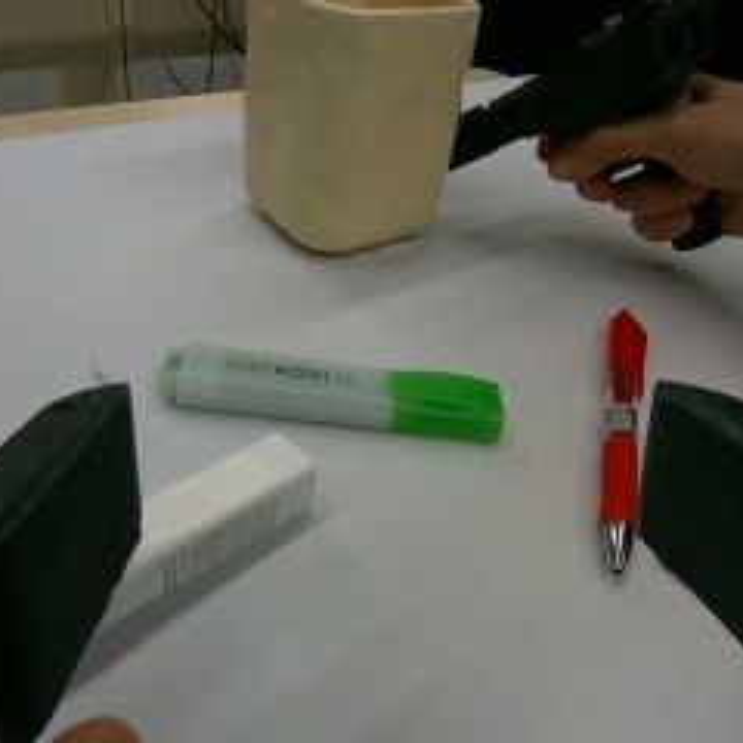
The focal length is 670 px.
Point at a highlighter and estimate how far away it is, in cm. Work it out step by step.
Position in the image: (332, 391)
Edge pixels: (162, 374), (504, 412)
Size in pixels = √((504 − 162)² + (412 − 374)²) = 344 px
Actual size ≈ 12.0 cm
Depth = focal length × actual size ÷ size in pixels = 670 × 12.0 ÷ 344 = 23.4 cm
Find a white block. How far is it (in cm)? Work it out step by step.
Position in the image: (215, 518)
Edge pixels: (170, 488), (215, 565)
Size in pixels = √((215 − 170)² + (565 − 488)²) = 89 px
Actual size ≈ 2.5 cm
Depth = focal length × actual size ÷ size in pixels = 670 × 2.5 ÷ 89 = 18.8 cm
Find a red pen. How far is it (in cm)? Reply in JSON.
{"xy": [620, 425], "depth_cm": 24.2}
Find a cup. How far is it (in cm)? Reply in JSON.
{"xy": [357, 119], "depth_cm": 27.7}
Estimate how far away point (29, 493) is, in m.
0.068
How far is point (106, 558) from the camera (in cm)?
8.4
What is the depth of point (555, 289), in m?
0.334
